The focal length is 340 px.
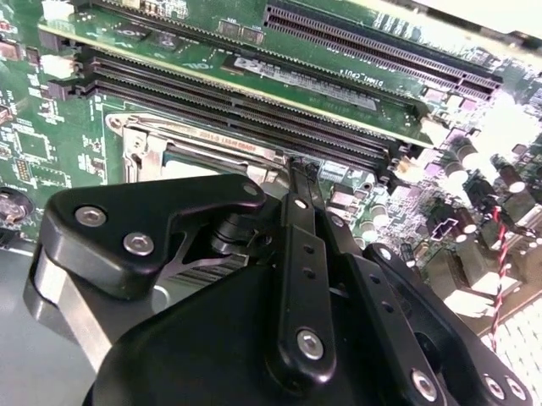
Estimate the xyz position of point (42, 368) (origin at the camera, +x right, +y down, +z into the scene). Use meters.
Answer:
(-0.125, 0.092, 0.182)

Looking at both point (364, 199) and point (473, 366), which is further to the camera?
point (364, 199)

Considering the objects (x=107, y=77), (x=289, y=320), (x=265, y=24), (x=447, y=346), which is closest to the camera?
(x=289, y=320)

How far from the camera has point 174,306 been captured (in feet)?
0.225

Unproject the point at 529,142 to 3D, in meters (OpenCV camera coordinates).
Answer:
(0.113, -0.025, 0.144)

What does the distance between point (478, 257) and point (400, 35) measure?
0.117 meters

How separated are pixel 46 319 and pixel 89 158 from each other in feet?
0.376

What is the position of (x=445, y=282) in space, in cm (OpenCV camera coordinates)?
(9.4, 4.3, 17.7)

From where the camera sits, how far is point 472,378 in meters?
0.079

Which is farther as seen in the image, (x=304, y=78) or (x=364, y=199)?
(x=364, y=199)

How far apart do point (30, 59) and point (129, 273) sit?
130 mm

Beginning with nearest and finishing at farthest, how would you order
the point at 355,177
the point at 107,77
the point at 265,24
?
the point at 265,24
the point at 107,77
the point at 355,177

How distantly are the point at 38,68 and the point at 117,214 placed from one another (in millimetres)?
114

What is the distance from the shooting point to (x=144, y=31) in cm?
11.6

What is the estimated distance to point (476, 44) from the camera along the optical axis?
0.121 metres

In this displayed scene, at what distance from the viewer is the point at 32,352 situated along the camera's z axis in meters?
0.186

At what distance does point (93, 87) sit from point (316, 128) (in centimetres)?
9.7

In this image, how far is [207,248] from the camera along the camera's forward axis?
10.7 centimetres

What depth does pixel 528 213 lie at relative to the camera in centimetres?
15.0

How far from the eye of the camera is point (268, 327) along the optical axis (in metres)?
0.068

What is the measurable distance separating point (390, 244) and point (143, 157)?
141 millimetres

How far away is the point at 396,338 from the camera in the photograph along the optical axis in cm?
7.3

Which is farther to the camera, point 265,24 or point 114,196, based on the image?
point 265,24
